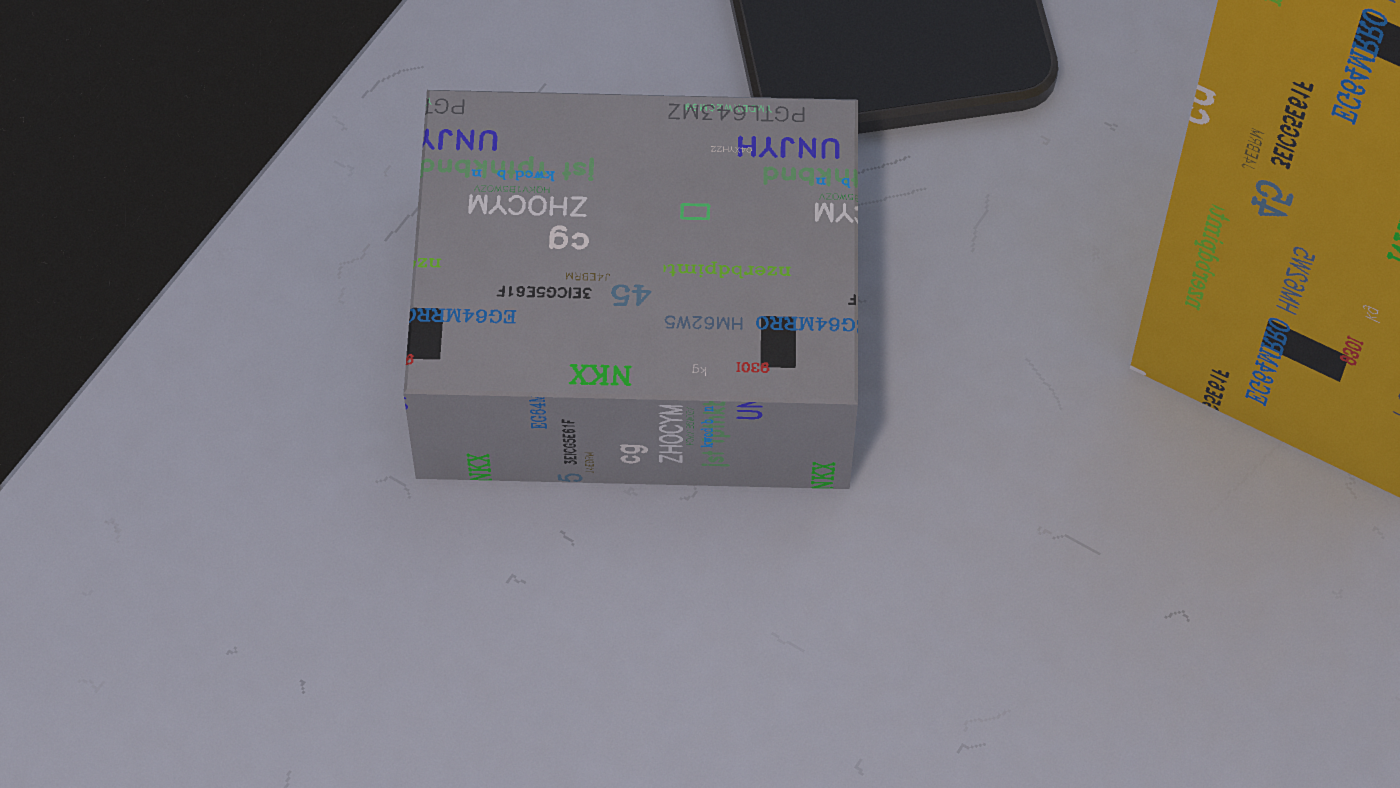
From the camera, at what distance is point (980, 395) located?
0.798 metres

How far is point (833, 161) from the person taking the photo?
0.780m

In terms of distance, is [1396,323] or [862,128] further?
[862,128]

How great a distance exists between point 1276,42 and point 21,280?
3.218ft

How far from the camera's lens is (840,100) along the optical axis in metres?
0.788

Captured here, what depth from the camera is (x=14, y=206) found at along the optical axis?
1.511 meters

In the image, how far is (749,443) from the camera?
0.766 metres

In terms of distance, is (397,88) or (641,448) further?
(397,88)

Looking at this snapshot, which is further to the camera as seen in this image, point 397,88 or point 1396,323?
point 397,88

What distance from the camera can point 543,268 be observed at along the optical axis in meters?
0.765

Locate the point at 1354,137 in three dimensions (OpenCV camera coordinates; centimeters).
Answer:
(13.4, -5.3, 68.4)

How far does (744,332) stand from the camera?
0.757 m

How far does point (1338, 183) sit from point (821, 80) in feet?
0.566

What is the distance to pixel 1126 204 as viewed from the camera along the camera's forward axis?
2.707ft

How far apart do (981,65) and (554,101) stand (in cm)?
11.6

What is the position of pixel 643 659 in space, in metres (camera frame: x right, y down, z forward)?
(-0.013, 0.061, 0.763)

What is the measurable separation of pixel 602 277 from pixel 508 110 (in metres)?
0.051
